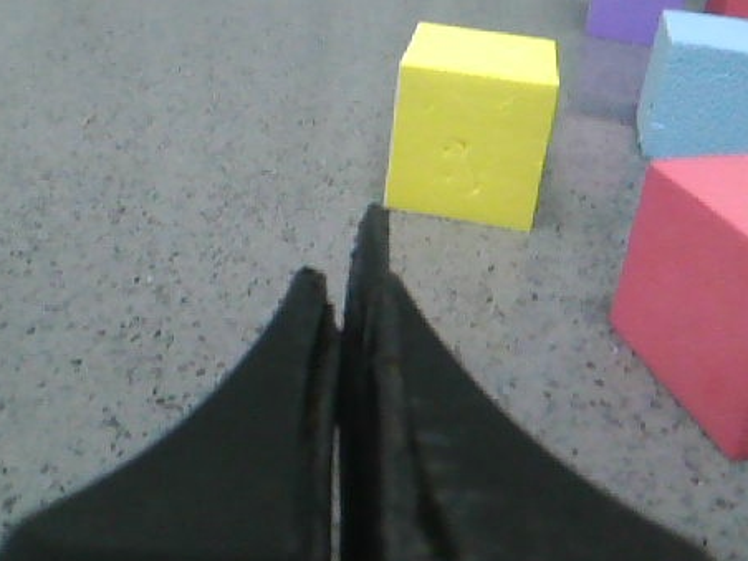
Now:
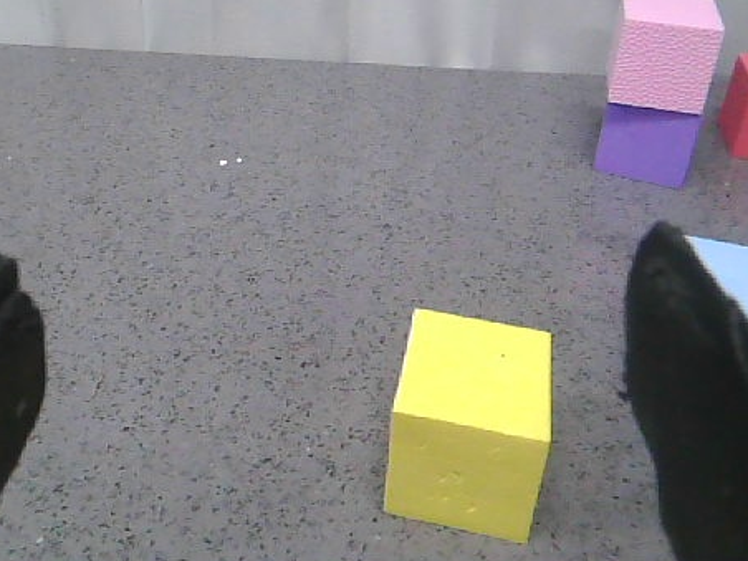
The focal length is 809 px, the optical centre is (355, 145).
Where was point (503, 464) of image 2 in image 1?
[510, 123]
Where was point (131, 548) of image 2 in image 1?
[122, 214]
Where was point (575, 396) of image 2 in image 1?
[574, 153]
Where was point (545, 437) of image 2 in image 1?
[554, 83]
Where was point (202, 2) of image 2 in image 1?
out of view
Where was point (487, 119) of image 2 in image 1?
[478, 4]
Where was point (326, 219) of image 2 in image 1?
[321, 46]
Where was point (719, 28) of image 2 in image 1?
out of view
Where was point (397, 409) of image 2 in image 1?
[405, 64]
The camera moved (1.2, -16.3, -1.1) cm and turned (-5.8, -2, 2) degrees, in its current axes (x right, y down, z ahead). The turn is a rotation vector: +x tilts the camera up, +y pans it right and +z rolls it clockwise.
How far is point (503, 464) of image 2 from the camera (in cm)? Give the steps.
In image 1: (510, 123)
Lens distortion: small
With the camera's turn undone = (510, 123) rotated by (5.8, 2, -2) degrees = (539, 34)
Disparity in y = 34 - 464 = -430 px
Pixels from centre = 34 - 145 = -111 px
Depth = (focal length * move down - pixels from centre * move ahead) / disparity = (809 * (-16.3) - (-111) * (-1.1)) / (-430) = (-13186.7 - 122.1) / (-430) = -13308.8 / (-430) = 31.0 cm
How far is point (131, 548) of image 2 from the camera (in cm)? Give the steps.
In image 1: (122, 214)
Lens distortion: small
With the camera's turn undone = (122, 214) rotated by (5.8, 2, -2) degrees = (154, 139)
Disparity in y = 139 - 548 = -409 px
Pixels from centre = 139 - 145 = -6 px
Depth = (focal length * move down - pixels from centre * move ahead) / disparity = (809 * (-16.3) - (-6) * (-1.1)) / (-409) = (-13186.7 - 6.6) / (-409) = -13193.3 / (-409) = 32.3 cm
